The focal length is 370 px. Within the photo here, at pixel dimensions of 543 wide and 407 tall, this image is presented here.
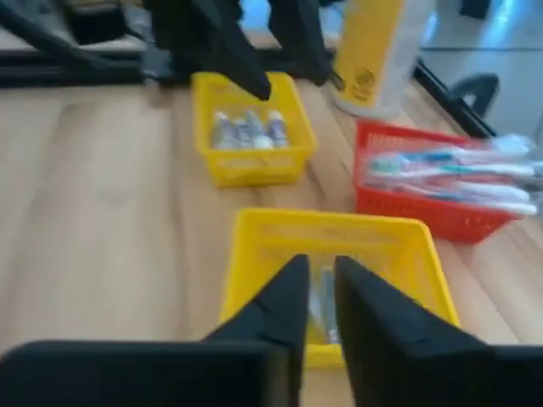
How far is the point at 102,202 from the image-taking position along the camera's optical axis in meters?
0.363

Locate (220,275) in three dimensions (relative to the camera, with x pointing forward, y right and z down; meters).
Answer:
(0.313, -0.043, 0.060)

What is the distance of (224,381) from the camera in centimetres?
3.4

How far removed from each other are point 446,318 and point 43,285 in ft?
0.990

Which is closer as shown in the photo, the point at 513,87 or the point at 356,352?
the point at 356,352

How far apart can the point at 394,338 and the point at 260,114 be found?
0.422m

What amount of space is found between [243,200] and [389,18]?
0.863ft

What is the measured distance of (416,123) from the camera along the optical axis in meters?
0.501

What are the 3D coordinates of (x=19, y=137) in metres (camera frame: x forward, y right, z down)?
(0.424, -0.279, -0.074)

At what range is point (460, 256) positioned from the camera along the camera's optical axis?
342mm

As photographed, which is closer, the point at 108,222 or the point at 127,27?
the point at 127,27

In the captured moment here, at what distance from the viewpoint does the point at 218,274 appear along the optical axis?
0.314m

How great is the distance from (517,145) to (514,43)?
3.471 meters

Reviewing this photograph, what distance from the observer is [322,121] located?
490 millimetres

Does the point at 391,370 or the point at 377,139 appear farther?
the point at 377,139

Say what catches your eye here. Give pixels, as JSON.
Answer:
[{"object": "red bin", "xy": [432, 221]}]

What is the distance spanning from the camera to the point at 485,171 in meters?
0.338

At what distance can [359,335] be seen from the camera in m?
0.078
